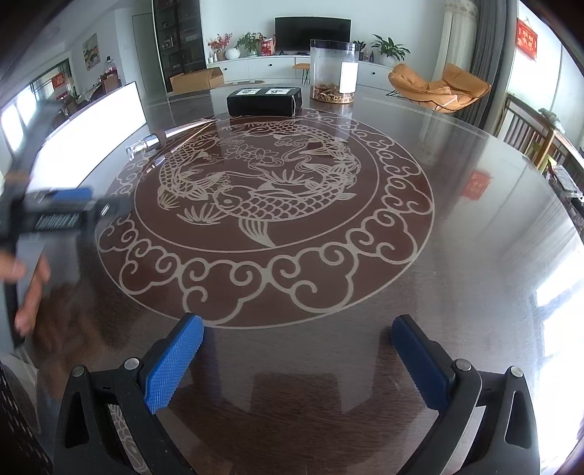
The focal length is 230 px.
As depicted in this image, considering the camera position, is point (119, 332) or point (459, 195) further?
point (459, 195)

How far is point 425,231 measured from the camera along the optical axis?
0.512 ft

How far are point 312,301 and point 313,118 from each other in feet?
0.86

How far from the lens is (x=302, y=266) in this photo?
13.9 cm

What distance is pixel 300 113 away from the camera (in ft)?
0.95

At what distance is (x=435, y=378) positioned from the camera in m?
0.06

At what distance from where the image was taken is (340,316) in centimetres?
12.0

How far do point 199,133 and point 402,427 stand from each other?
0.36 meters

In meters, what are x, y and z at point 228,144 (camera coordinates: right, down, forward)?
(-0.079, -0.125, 0.234)

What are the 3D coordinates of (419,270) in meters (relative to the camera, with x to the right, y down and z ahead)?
(0.084, 0.013, 0.136)

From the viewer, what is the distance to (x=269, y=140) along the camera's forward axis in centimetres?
23.6

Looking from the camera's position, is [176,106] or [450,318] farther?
[176,106]

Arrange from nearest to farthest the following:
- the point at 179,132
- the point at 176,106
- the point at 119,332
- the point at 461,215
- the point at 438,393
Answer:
1. the point at 438,393
2. the point at 119,332
3. the point at 461,215
4. the point at 179,132
5. the point at 176,106

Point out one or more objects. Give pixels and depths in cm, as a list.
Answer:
- black box (264, 99): 26.5 cm
- table (456, 183): 20.0 cm

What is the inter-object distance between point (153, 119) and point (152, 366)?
1.625 feet

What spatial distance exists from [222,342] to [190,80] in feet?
10.21

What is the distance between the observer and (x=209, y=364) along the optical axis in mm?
103

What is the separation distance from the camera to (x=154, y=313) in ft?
0.39
